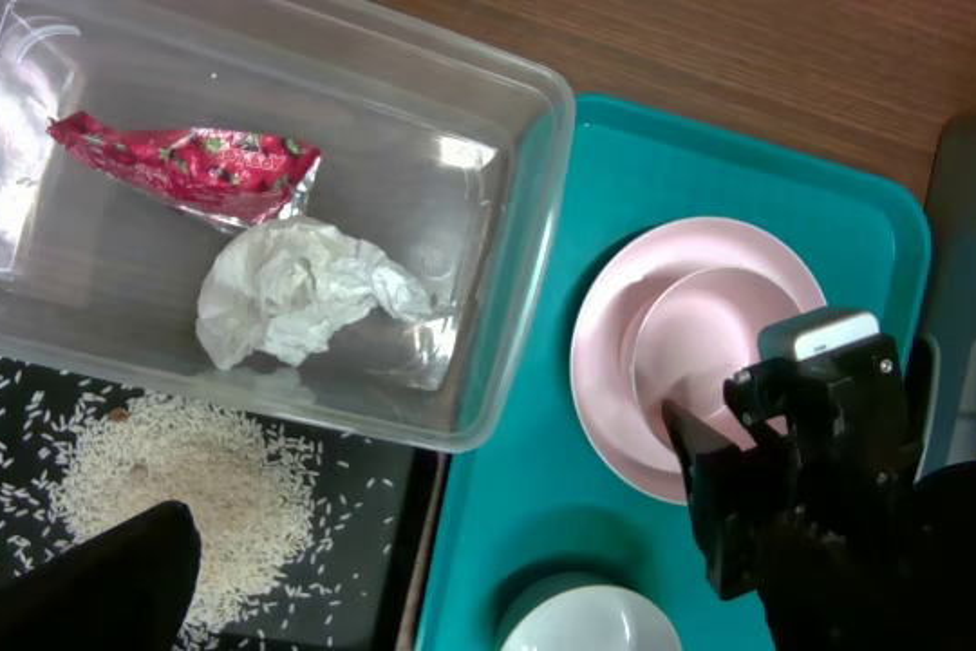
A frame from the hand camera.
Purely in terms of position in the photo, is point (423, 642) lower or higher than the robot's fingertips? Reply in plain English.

In the photo, point (423, 642) appears lower than the robot's fingertips.

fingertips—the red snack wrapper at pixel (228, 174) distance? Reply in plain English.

Straight-line range from the fingertips to the red snack wrapper at pixel (228, 174): 29.5 centimetres.

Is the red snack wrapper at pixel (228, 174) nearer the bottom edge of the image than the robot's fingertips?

No.

